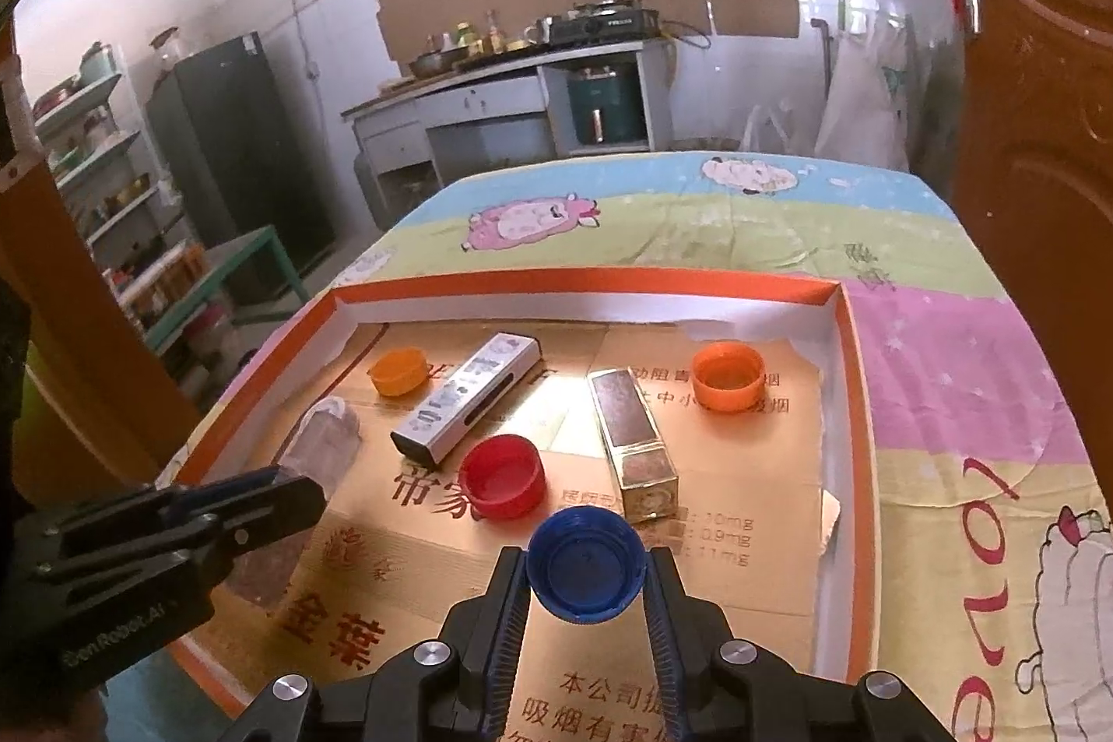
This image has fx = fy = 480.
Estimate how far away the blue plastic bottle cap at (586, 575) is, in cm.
12.5
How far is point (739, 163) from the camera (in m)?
0.396
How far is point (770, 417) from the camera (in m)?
0.177
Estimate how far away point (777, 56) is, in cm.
126.1
